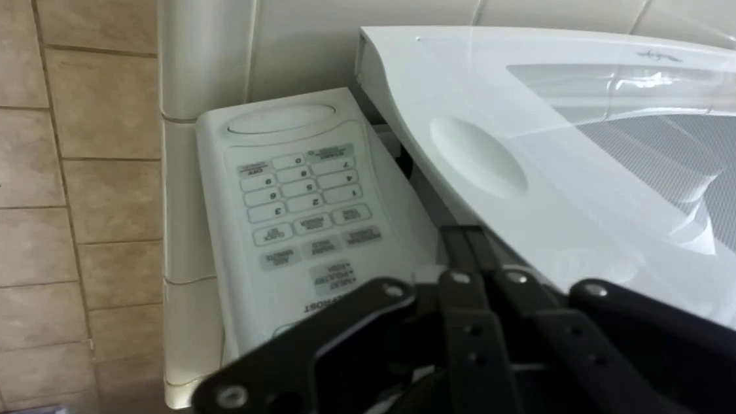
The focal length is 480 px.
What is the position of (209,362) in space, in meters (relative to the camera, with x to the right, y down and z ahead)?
(-0.162, 0.159, 0.491)

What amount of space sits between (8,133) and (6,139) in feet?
0.060

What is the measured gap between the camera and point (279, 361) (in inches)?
3.70

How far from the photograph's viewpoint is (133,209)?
4.767 feet

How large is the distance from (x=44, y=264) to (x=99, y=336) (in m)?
0.399

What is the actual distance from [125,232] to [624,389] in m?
1.624

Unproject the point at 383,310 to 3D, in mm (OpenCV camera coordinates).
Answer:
(3, 24, 110)

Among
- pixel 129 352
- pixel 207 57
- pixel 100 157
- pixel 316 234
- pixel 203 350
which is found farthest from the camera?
pixel 129 352

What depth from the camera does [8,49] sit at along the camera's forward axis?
1.075 m

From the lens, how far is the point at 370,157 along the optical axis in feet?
0.860

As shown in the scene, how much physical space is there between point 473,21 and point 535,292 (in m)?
0.275

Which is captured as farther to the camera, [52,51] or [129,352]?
[129,352]

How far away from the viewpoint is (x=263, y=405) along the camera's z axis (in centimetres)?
8.4

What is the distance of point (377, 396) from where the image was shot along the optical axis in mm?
116

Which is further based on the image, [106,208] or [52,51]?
[106,208]

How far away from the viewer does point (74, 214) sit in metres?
1.395

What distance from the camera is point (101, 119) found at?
1245 mm

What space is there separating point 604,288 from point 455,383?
60mm

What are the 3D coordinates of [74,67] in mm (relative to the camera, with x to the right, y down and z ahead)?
(-693, -330, 1143)

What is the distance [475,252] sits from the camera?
14.5cm

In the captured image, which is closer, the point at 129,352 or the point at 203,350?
the point at 203,350

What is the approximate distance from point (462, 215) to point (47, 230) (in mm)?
1559

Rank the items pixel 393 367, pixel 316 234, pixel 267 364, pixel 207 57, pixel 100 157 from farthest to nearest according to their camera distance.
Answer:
pixel 100 157
pixel 207 57
pixel 316 234
pixel 393 367
pixel 267 364
